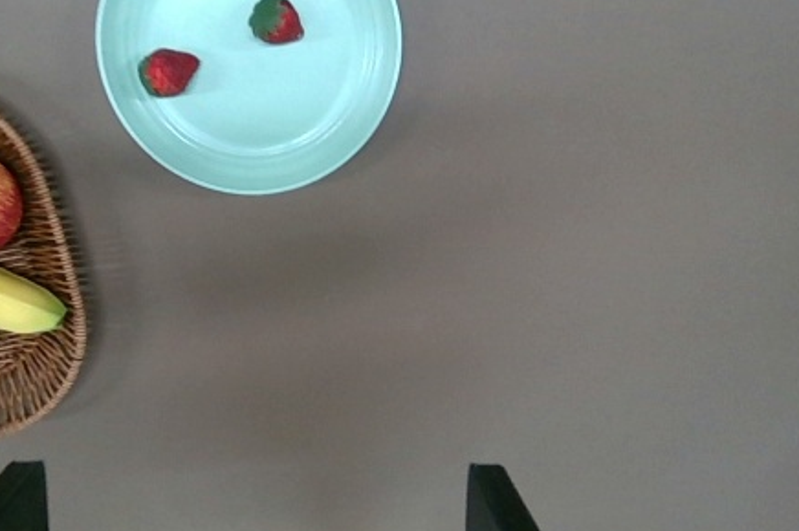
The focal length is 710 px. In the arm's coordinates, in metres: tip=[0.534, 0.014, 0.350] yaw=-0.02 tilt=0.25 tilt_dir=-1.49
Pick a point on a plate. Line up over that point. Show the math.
Plate: pixel (268, 119)
Spot straight below the gripper: (275, 133)
Offset right in the picture ~ -0.004 m
Offset up in the picture ~ 0.010 m
Picture right, in the arm's axes = (cos(yaw), sin(yaw)) = (cos(-0.02), sin(-0.02)) = (1.000, -0.020)
Picture up, in the arm's axes = (-sin(yaw), cos(yaw)) = (0.020, 1.000)
Move = offset right * picture right + offset up * picture up = -0.004 * (1.000, -0.020) + 0.010 * (0.020, 1.000) = (-0.004, 0.010) m
Goal = tip + move = (0.534, 0.014) + (-0.004, 0.010) = (0.530, 0.024) m
Length of the move = sqrt((-0.004)**2 + 0.010**2) = 0.011 m
Lined up to begin with (within 0.02 m)? 0.011 < 0.02, so yes
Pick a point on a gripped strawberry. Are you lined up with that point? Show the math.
Gripped strawberry: pixel (275, 24)
Spot straight below the gripper: (275, 133)
Offset right in the picture ~ 0.002 m
Offset up in the picture ~ 0.076 m
Picture right, in the arm's axes = (cos(yaw), sin(yaw)) = (cos(-0.02), sin(-0.02)) = (1.000, -0.020)
Picture up, in the arm's axes = (-sin(yaw), cos(yaw)) = (0.020, 1.000)
Move = offset right * picture right + offset up * picture up = 0.002 * (1.000, -0.020) + 0.076 * (0.020, 1.000) = (0.004, 0.076) m
Goal = tip + move = (0.534, 0.014) + (0.004, 0.076) = (0.538, 0.090) m
Length of the move = sqrt(0.004**2 + 0.076**2) = 0.076 m
Lined up (within 0.02 m)? 0.076 >= 0.02, so no
